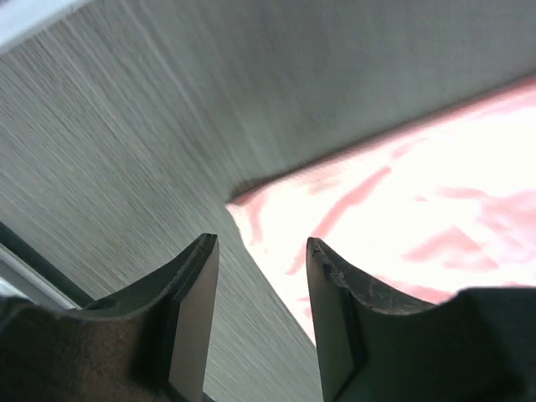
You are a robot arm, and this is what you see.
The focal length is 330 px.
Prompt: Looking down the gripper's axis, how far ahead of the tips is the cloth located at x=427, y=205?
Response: 0.038 metres forward.

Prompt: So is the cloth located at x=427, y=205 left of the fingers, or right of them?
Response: I'm going with right.

